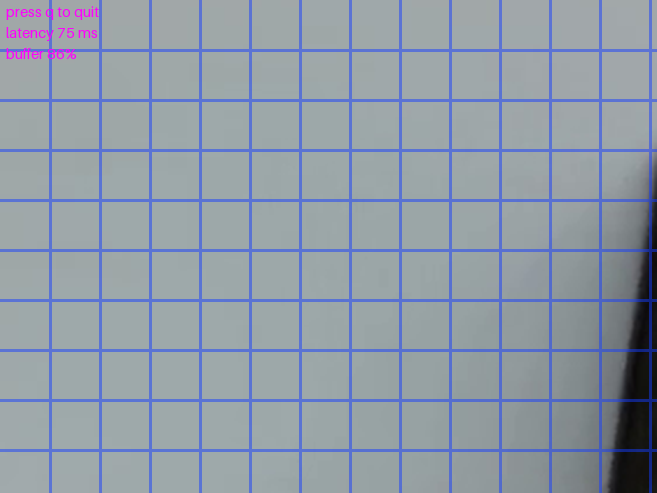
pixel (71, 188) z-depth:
21.5 in
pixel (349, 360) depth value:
23.3 in
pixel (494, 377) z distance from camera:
24.0 in
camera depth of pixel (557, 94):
23.2 in
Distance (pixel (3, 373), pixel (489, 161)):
8.4 in
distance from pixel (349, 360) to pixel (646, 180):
5.6 in
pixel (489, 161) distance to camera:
23.1 in
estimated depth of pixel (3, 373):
21.9 in
